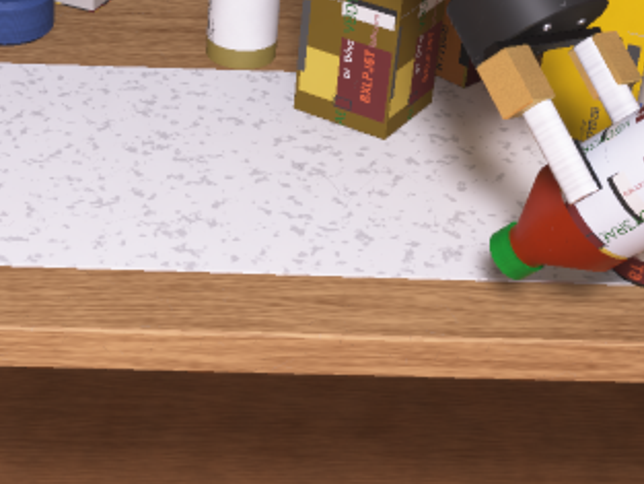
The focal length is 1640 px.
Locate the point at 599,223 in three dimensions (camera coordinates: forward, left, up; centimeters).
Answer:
(85.7, -14.0, 1.0)

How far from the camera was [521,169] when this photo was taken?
1.084 m

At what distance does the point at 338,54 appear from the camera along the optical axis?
1089 millimetres

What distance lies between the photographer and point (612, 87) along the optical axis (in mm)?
910

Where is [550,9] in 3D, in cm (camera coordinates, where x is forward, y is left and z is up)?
(85.6, -11.6, 11.9)

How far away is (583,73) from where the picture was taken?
36.24 inches

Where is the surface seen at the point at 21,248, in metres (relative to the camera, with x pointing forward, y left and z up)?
(0.955, 0.176, -0.004)

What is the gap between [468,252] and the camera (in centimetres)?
99.5

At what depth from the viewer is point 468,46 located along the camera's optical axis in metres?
0.888

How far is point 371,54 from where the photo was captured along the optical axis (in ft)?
3.531

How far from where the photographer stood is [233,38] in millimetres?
1164

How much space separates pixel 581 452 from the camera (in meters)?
1.845
